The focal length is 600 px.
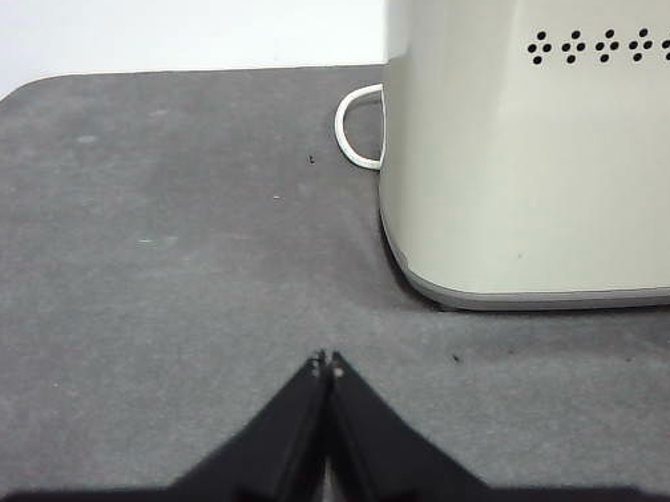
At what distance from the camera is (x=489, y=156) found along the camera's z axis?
271 millimetres

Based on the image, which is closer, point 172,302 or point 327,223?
point 172,302

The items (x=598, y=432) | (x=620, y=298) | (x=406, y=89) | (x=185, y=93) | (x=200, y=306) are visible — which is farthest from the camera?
(x=185, y=93)

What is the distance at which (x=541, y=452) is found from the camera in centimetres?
25.7

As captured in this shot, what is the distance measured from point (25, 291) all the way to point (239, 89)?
0.386m

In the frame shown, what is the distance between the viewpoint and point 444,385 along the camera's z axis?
0.953 feet

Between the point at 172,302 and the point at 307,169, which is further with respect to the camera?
the point at 307,169

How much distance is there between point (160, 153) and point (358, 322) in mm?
298

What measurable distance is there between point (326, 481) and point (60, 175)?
0.464m

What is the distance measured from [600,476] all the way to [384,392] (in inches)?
3.78

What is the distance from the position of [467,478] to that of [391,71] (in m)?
0.262

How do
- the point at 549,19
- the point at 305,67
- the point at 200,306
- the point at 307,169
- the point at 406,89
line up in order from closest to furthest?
the point at 549,19
the point at 406,89
the point at 200,306
the point at 307,169
the point at 305,67

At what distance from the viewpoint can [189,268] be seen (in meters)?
0.385

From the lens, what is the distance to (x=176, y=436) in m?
0.272

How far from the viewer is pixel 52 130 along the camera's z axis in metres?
0.601

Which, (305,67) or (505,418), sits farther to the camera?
(305,67)

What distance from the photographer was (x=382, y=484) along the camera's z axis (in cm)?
7.9

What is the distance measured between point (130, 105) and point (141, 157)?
14.5cm

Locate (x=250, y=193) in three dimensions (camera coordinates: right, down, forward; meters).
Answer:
(-0.066, -0.045, 0.471)

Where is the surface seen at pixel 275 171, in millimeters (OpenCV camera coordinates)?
(-49, -66, 500)

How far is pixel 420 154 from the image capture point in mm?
293

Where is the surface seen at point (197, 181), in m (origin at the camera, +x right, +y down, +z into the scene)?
(-0.112, -0.057, 0.491)

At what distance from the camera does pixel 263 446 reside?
90mm
